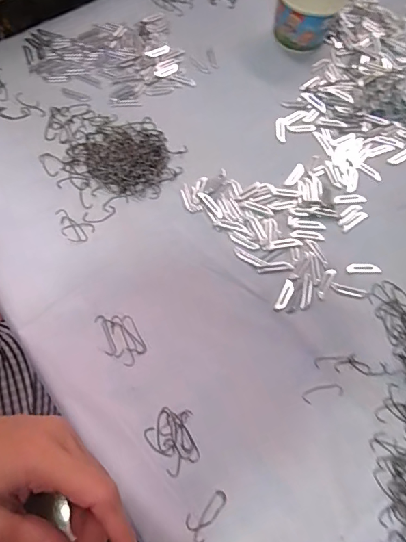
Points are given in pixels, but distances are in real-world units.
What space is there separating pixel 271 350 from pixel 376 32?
20.74 inches

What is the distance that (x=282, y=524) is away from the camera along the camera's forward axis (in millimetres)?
384

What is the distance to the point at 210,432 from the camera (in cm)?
40.5

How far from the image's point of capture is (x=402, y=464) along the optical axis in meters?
0.41

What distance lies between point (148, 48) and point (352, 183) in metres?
0.34

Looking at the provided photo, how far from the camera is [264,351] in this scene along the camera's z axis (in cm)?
43.4

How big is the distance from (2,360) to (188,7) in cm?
57.8

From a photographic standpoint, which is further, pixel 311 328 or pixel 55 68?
pixel 55 68

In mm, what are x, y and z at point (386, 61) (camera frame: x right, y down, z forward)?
(271, -309, 597)

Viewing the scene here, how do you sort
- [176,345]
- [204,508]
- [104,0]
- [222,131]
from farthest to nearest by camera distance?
1. [104,0]
2. [222,131]
3. [176,345]
4. [204,508]

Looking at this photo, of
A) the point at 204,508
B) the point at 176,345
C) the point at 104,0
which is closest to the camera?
the point at 204,508

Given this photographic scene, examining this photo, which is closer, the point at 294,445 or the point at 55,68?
the point at 294,445

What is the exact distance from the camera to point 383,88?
1.884ft

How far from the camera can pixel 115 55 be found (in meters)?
0.56

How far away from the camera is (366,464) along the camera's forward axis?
411 millimetres

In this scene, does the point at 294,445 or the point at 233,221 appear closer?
the point at 294,445

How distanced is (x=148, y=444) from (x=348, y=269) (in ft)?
0.94

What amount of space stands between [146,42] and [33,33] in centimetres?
16.4

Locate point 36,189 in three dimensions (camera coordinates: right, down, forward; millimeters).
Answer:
(-199, -97, 471)

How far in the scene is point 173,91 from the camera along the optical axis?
0.55 metres

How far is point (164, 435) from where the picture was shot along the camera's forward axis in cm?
39.9

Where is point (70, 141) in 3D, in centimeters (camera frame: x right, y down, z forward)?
(-16.9, -16.5, 50.1)

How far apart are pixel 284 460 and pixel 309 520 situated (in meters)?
0.05
